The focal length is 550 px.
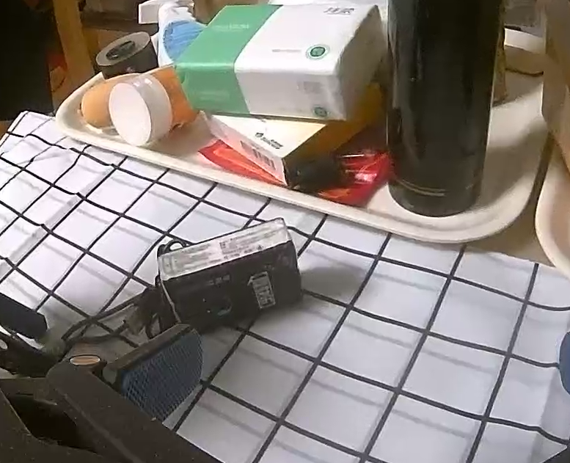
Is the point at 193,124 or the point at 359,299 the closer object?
the point at 359,299

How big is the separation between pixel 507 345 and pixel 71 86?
2.324 ft

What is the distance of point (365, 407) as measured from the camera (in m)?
0.265

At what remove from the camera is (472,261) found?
0.316 meters

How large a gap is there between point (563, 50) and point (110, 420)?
30.1 centimetres

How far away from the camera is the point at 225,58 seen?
0.371 m

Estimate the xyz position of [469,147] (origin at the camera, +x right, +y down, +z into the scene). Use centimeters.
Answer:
(11.0, -5.0, 31.6)

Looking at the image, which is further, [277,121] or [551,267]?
[277,121]

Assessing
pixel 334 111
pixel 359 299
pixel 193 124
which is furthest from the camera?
pixel 193 124

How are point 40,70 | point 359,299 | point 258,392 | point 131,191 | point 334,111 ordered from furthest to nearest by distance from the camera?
point 40,70, point 131,191, point 334,111, point 359,299, point 258,392

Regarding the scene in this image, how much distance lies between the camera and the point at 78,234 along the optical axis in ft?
1.275

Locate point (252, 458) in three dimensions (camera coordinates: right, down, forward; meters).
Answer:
(-0.019, 0.111, 0.256)

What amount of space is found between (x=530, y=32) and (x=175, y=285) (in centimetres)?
48.1

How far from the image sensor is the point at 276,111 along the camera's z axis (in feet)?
1.248

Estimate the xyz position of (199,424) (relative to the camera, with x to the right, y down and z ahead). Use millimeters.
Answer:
(-47, 100, 273)

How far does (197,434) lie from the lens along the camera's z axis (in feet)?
0.881

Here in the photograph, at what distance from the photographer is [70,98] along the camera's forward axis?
20.05 inches

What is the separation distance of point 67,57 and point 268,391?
661 millimetres

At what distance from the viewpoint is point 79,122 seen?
0.484 m

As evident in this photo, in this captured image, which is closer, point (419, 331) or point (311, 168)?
point (419, 331)

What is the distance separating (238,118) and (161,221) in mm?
94

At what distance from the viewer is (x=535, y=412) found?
24.0cm

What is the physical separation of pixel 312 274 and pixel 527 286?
129mm
